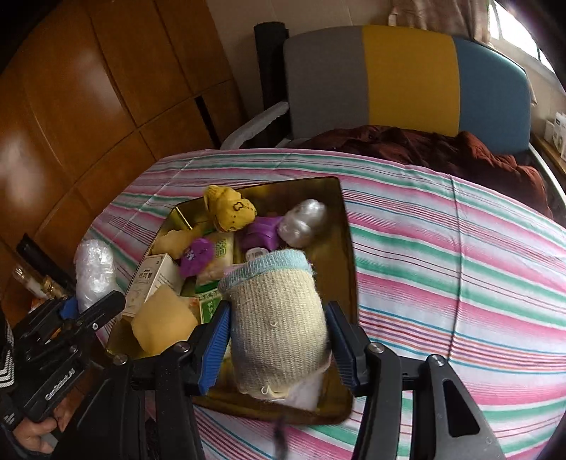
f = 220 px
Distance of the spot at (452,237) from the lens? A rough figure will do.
227 mm
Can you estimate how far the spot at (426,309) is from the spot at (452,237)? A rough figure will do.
121 mm
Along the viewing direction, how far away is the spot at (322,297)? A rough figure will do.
229 mm
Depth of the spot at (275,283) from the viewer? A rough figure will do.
108 mm
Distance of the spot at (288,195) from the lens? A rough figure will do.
308 mm
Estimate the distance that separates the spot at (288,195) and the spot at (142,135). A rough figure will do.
900 mm
